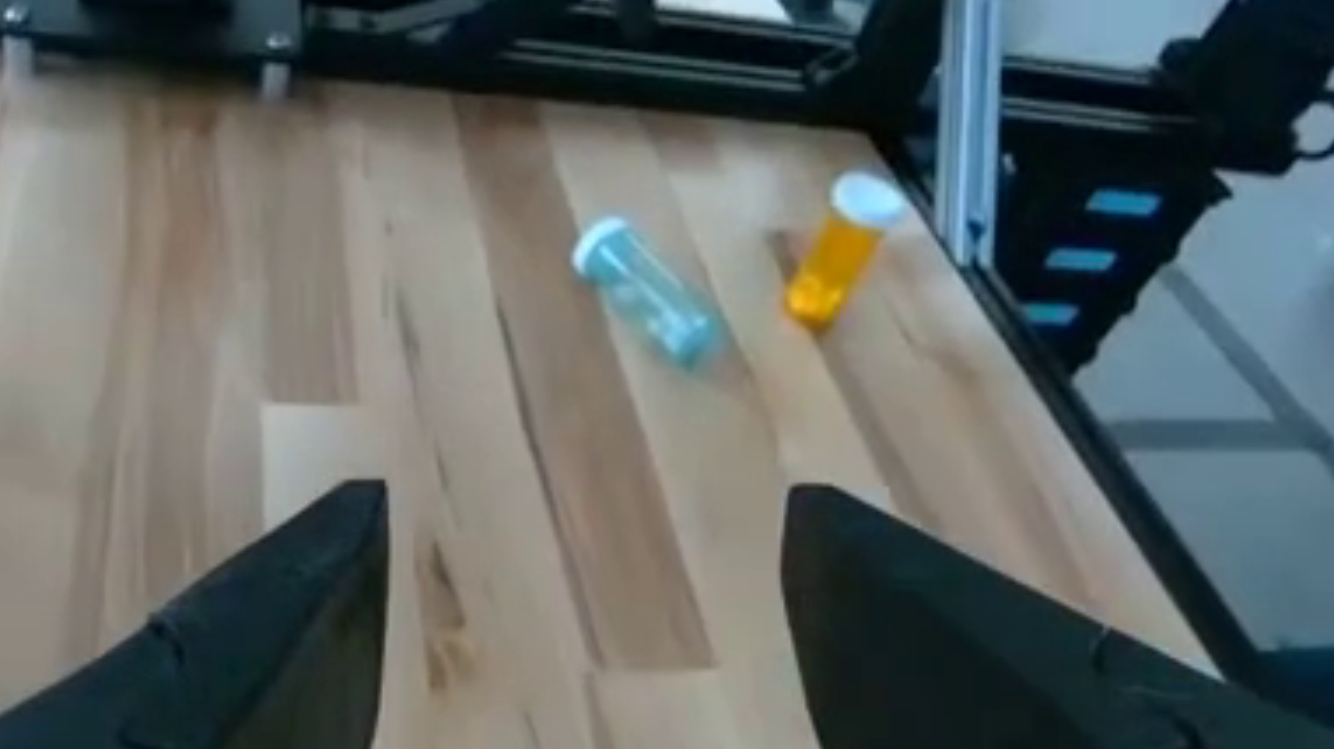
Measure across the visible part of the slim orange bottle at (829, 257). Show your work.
True size: about 6.5 cm
Edge pixels: (791, 315), (881, 181)
Size in the image = sqrt((881 - 791)^2 + (315 - 181)^2) = 161 px
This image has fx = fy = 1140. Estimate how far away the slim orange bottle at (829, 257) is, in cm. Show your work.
Depth = focal length * true size / size in the image = 1140 * 6.5 / 161 = 46.0 cm
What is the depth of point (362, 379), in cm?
39.2
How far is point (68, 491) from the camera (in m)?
0.335
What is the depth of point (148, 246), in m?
0.418
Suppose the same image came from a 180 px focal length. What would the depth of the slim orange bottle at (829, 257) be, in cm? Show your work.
Depth = focal length * true size / size in the image = 180 * 6.5 / 161 = 7.3 cm
